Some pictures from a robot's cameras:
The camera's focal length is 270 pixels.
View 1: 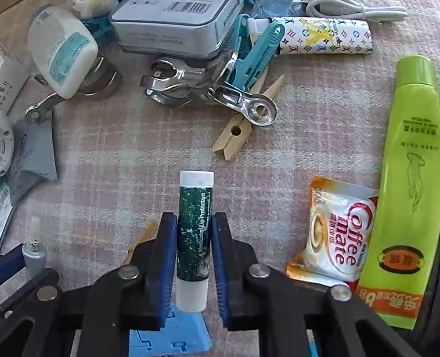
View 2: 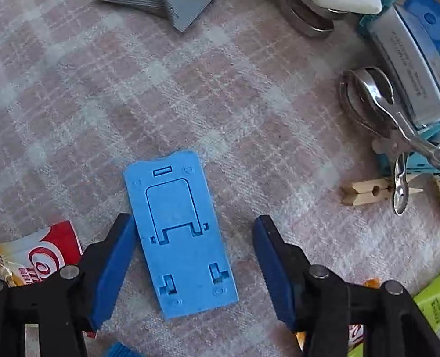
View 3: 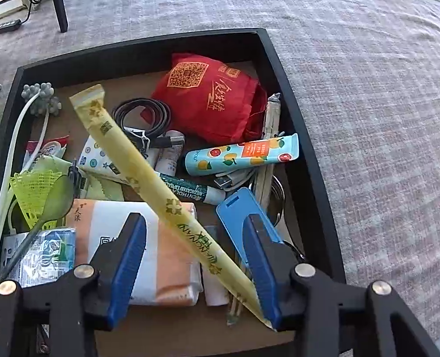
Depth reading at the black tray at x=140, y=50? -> 28.1 centimetres.
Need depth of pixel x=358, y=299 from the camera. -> 7.2 centimetres.
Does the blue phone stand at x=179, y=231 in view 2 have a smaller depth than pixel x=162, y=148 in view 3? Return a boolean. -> True
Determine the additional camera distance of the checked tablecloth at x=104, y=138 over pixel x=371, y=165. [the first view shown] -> 3.2 centimetres.
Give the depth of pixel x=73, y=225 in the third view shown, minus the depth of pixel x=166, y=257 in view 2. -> 7.8 centimetres.
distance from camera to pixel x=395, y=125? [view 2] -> 11.1 centimetres.
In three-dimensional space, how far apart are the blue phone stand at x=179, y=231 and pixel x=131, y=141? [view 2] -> 4.9 centimetres.
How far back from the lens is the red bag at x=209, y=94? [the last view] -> 24.7 centimetres.
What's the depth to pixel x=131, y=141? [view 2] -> 12.5 centimetres.
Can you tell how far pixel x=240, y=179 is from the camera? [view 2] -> 13.0 centimetres.
